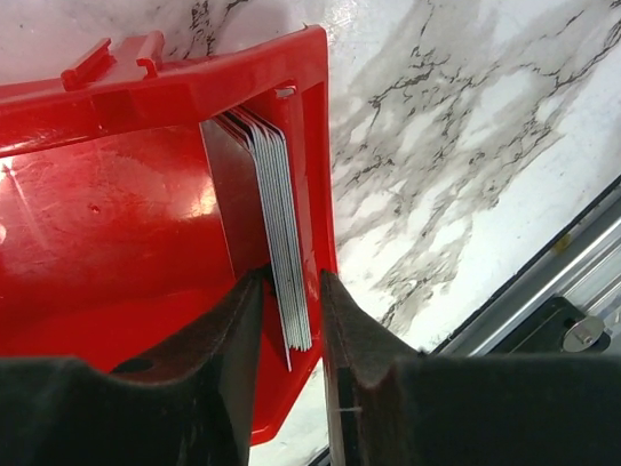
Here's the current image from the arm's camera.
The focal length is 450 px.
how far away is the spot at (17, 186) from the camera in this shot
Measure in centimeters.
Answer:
16.5 cm
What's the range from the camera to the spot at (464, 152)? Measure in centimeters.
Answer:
20.6 cm
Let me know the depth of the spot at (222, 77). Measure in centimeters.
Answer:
9.5 cm
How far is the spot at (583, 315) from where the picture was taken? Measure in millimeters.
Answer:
285 mm
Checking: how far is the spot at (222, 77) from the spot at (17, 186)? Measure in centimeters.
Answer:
11.5 cm
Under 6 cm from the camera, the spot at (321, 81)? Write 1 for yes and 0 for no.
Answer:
0
